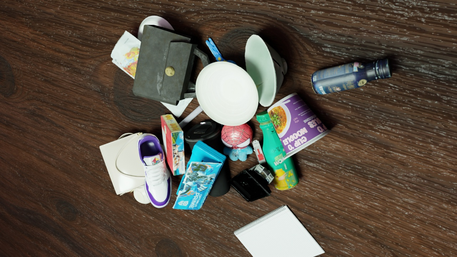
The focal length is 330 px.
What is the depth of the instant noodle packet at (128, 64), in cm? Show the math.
Opposite edges: (116, 42), (188, 104)
Physical span ≈ 28.4 cm
Span in the image = √((188 - 116)² + (104 - 42)²) = 95 px
Distance from the camera = focal length · physical span / span in the image = 330 · 28.4 / 95 = 98.7 cm
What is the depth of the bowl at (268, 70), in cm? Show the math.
Opposite edges: (249, 37), (274, 99)
Physical span ≈ 16.0 cm
Span in the image = √((274 - 249)² + (99 - 37)²) = 67 px
Distance from the camera = focal length · physical span / span in the image = 330 · 16.0 / 67 = 78.8 cm
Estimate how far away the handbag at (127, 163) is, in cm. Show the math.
Opposite edges: (127, 132), (127, 192)
Physical span ≈ 20.4 cm
Span in the image = 192 - 132 = 60 px
Distance from the camera = focal length · physical span / span in the image = 330 · 20.4 / 60 = 112.2 cm
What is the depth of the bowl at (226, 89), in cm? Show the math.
Opposite edges: (226, 61), (226, 125)
Physical span ≈ 16.8 cm
Span in the image = 125 - 61 = 64 px
Distance from the camera = focal length · physical span / span in the image = 330 · 16.8 / 64 = 86.6 cm
